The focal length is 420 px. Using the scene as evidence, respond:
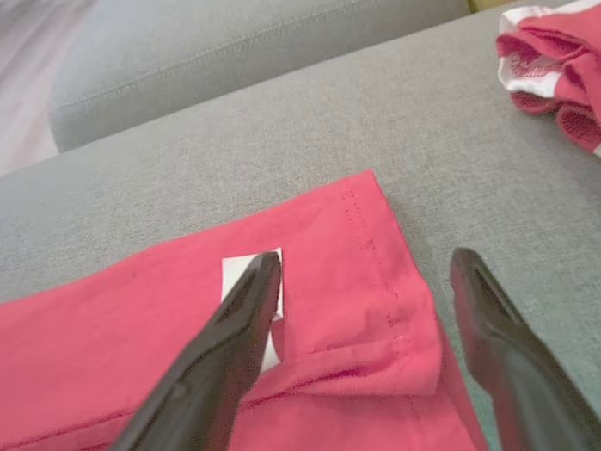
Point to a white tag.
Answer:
[235,271]

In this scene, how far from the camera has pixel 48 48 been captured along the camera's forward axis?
1943 mm

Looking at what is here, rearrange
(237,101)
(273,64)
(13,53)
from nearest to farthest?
(237,101), (273,64), (13,53)

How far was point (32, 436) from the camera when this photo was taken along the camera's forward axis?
0.528 feet

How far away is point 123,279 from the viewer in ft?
0.645

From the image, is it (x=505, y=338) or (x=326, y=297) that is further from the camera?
(x=326, y=297)

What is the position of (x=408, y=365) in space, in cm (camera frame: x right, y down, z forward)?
(3.3, 4.3, 12.7)

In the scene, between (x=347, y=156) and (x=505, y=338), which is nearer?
(x=505, y=338)

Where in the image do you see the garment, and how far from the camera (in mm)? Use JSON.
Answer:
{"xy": [66, 333], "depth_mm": 184}

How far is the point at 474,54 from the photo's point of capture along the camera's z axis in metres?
0.262

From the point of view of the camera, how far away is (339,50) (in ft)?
1.607

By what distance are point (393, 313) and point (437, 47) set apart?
0.731ft

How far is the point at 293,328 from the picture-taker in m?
0.151

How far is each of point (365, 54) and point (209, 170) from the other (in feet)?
0.514

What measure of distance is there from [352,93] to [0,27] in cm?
303.2

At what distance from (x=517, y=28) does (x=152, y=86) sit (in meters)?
0.437

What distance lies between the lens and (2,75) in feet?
6.309

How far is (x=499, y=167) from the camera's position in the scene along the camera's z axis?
188 mm

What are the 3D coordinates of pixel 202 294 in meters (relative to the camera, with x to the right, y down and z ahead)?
(-0.039, 0.028, 0.177)
